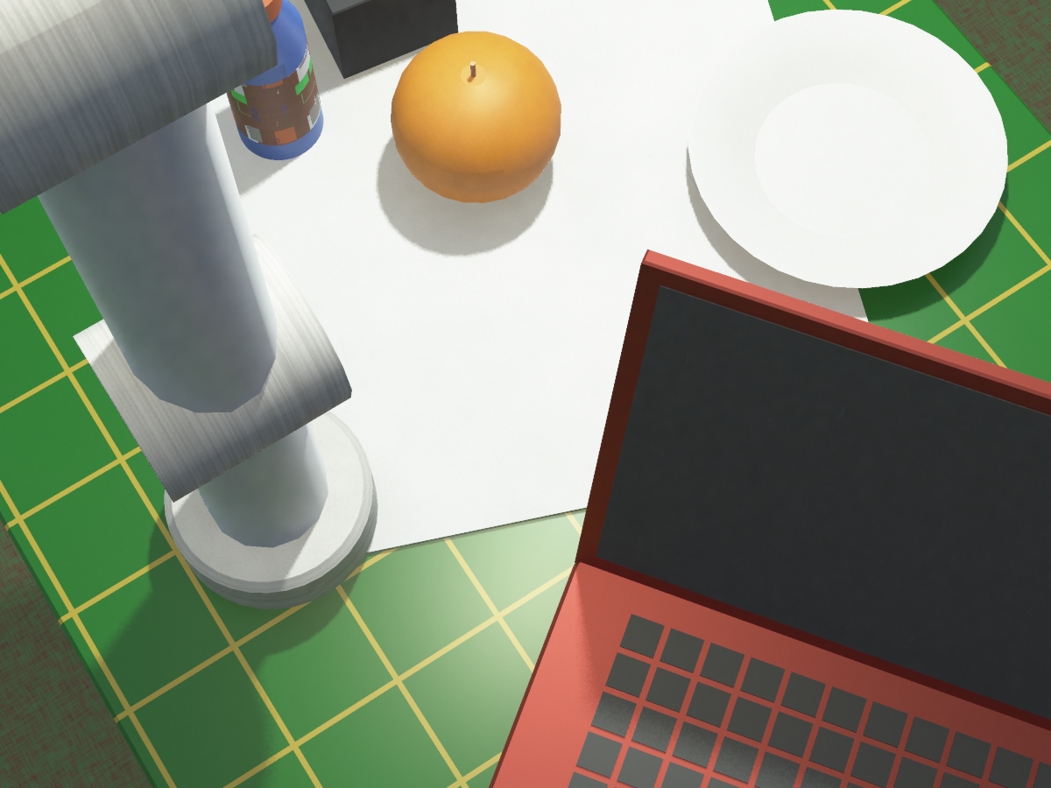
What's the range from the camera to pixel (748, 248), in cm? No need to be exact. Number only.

87

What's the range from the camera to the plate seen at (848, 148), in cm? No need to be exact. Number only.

91

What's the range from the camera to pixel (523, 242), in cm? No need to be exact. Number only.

90

